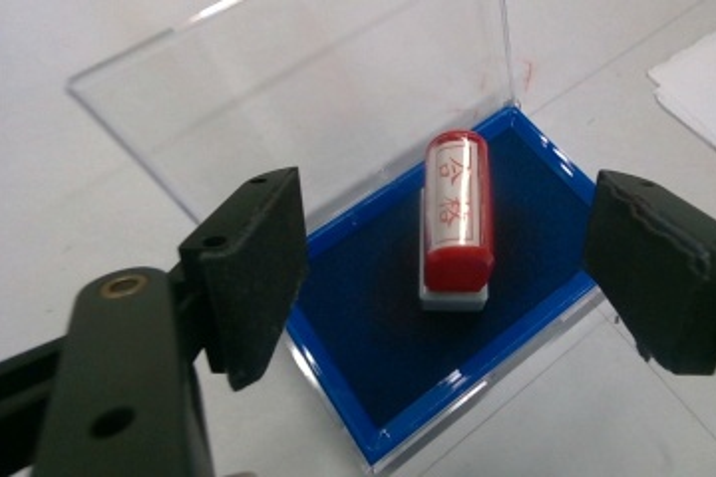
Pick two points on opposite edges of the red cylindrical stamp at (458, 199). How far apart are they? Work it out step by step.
Actual size ~ 5.1 cm
Edges: (458, 132), (458, 291)
Size in pixels = 291 - 132 = 159 px
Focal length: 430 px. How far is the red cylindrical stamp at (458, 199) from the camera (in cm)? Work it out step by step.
Depth = focal length * actual size / size in pixels = 430 * 5.1 / 159 = 13.8 cm
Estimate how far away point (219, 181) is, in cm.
19.9
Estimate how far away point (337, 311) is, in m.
0.162
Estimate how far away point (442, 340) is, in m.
0.157
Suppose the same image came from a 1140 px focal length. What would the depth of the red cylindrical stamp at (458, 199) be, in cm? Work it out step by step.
Depth = focal length * actual size / size in pixels = 1140 * 5.1 / 159 = 36.6 cm
